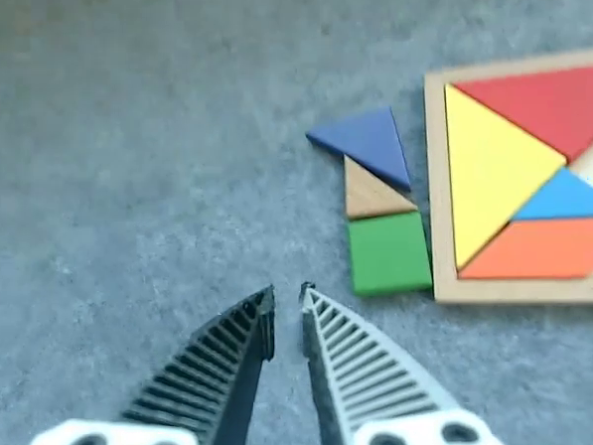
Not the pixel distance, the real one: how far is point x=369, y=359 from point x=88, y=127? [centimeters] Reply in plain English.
Measured in 3D, the distance from point x=369, y=359 to point x=88, y=127 is 27.7 cm.
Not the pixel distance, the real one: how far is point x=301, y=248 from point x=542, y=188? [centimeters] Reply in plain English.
Measured in 3D, the distance from point x=301, y=248 to point x=542, y=188 is 11.3 cm.
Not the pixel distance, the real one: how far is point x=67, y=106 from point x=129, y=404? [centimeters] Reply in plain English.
Measured in 3D, the distance from point x=67, y=106 to point x=129, y=404 is 29.2 cm.
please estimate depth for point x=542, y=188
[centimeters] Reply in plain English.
The estimated depth of point x=542, y=188 from the camera is 19.2 cm.
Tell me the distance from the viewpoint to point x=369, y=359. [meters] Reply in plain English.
Point x=369, y=359 appears at a camera distance of 0.093 m.
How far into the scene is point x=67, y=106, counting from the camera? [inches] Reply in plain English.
The distance from the camera to point x=67, y=106 is 12.5 in.
